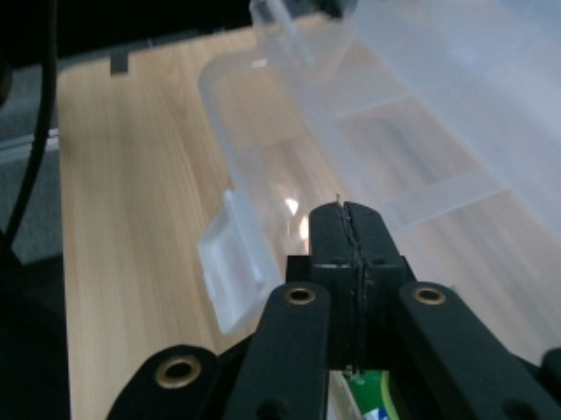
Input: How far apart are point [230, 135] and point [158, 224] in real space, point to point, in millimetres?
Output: 120
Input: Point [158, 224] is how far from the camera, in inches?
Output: 13.0
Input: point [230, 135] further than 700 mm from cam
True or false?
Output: false
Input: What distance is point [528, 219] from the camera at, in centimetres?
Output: 31.3
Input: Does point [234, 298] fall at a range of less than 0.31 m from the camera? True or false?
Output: true
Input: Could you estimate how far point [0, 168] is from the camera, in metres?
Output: 1.380
